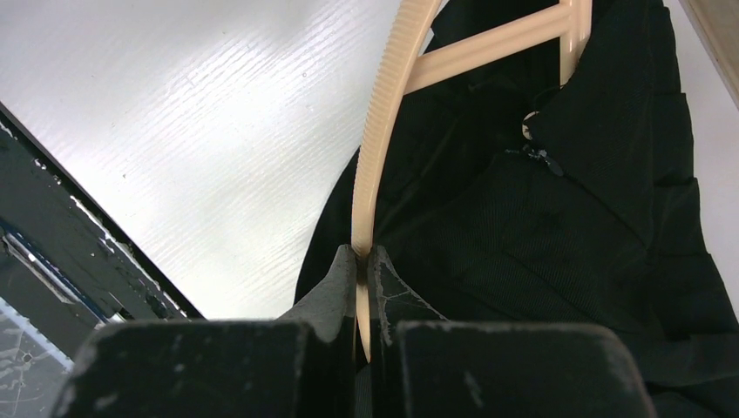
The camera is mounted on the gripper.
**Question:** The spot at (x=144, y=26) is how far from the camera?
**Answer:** That's 244 mm.

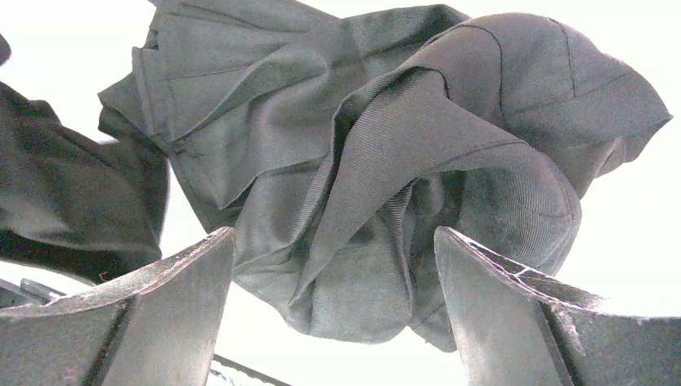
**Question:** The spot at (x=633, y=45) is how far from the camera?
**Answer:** That's 249 mm.

